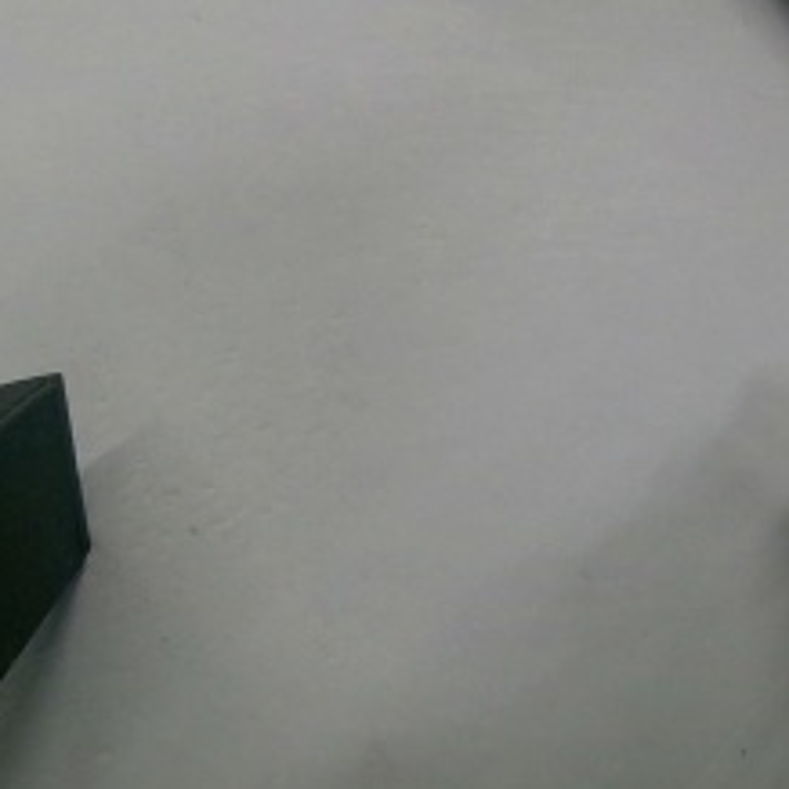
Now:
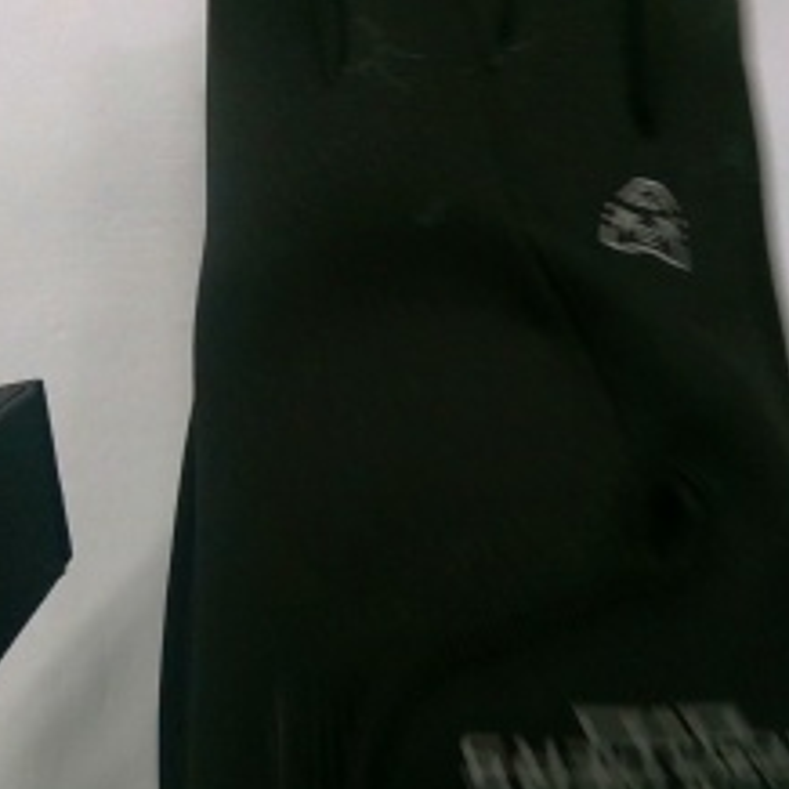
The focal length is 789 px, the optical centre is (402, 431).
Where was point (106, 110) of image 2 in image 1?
out of view
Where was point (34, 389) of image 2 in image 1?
on the gripper
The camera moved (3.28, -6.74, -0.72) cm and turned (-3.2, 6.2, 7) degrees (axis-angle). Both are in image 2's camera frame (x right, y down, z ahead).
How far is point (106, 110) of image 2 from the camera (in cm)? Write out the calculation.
Same point in image 1: out of view, so can't triangulate
Estimated depth ≈ 15.8 cm
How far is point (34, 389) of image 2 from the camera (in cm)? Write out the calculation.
Same point in image 1: it moves with the camera, so can't triangulate
Estimated depth ≈ 7.7 cm
